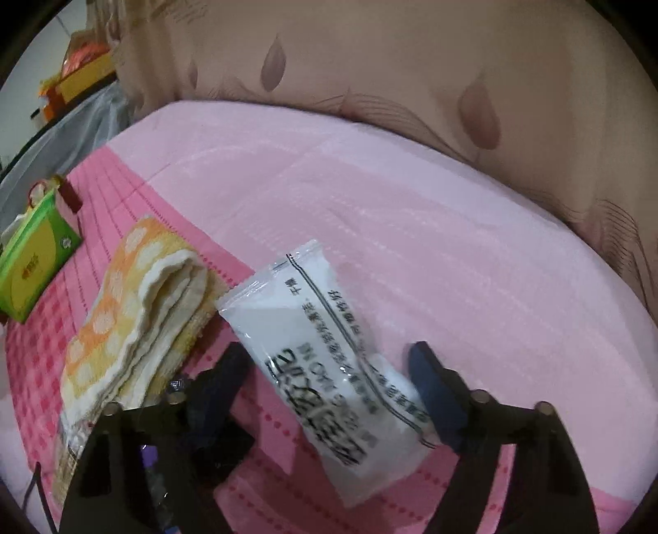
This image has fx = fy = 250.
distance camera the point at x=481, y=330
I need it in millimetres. about 121 millimetres
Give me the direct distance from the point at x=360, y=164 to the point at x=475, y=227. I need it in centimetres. about 11.1 centimetres
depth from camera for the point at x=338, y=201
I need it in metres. about 0.179 metres
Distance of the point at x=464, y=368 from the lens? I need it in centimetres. about 11.1 centimetres
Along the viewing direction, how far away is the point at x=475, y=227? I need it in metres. about 0.162 metres
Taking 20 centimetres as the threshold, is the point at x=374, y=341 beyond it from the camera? no
